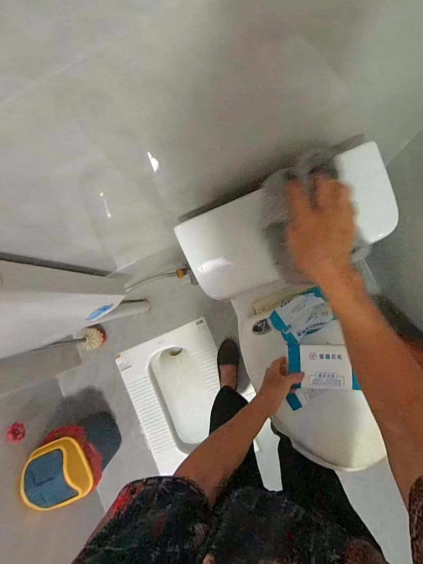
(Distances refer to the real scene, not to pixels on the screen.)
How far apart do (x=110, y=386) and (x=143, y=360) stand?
8.32 inches

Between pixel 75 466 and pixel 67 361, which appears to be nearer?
pixel 75 466

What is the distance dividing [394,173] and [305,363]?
492 mm

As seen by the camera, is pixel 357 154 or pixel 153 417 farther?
pixel 153 417

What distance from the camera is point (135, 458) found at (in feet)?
3.92

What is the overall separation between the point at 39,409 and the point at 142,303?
0.53m

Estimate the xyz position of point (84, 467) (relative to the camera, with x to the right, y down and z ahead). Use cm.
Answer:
(-42.3, 62.1, 95.2)

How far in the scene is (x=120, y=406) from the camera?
4.164 feet

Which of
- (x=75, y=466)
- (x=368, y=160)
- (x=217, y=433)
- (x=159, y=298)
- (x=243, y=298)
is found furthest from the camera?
(x=159, y=298)

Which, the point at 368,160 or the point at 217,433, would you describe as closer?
the point at 368,160

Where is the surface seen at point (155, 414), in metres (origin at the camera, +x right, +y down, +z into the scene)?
(-0.241, 0.570, 1.222)

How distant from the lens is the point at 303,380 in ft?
1.96

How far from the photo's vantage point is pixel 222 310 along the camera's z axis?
1.19m

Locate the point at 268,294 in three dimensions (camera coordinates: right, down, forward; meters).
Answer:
(0.151, 0.032, 0.762)

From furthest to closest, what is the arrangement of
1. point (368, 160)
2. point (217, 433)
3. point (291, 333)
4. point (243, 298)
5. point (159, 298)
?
point (159, 298) → point (243, 298) → point (291, 333) → point (217, 433) → point (368, 160)

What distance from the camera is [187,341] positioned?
121.9 cm

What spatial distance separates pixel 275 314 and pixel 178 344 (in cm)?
64.7

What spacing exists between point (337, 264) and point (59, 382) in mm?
1271

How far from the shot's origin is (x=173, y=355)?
4.460 ft

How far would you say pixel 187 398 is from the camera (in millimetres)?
1306

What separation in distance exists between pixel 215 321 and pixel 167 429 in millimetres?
502

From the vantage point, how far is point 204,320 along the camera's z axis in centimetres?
120.9

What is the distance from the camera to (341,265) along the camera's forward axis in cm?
34.2
